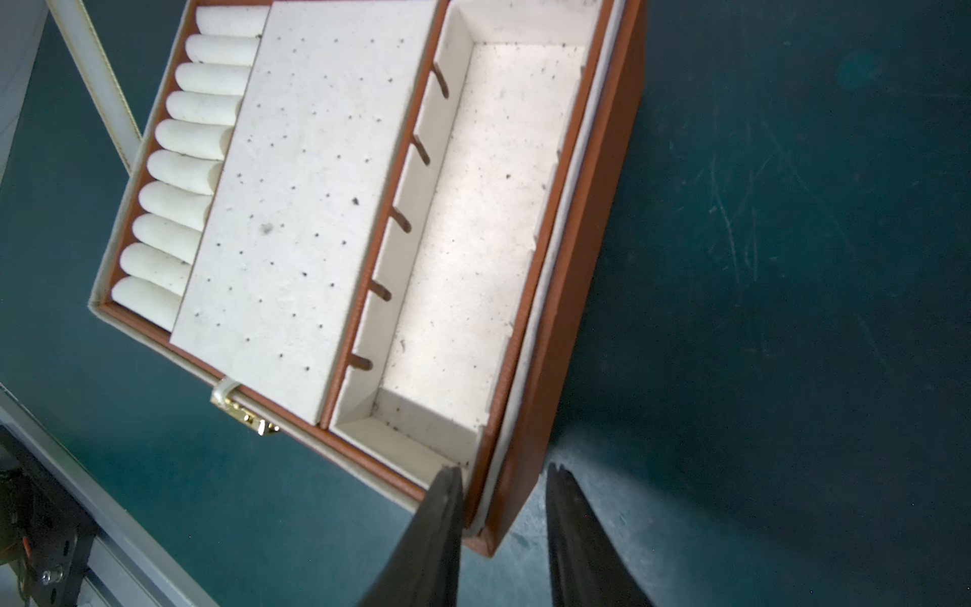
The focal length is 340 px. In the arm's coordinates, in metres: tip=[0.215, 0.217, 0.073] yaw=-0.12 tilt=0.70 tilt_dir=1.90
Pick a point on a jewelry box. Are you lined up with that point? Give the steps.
Jewelry box: at (570, 252)
Where the gripper would land, going straight down: (499, 489)
Error right in the image ≈ 0.021 m
Error up in the image ≈ 0.061 m
Image right, in the arm's axes = (cos(yaw), sin(yaw)) = (cos(-0.12), sin(-0.12)) = (0.993, -0.120)
Image up, in the arm's axes = (-sin(yaw), cos(yaw)) = (0.120, 0.993)
Move = error right × image right + error up × image up = 0.021 × (0.993, -0.120) + 0.061 × (0.120, 0.993) = (0.028, 0.058) m
Target = tip + move = (0.215, 0.217) + (0.028, 0.058) = (0.243, 0.275) m
Distance to move = √(0.028² + 0.058²) = 0.064 m
Lined up (within 0.02 m)? 0.064 ≥ 0.02, so no
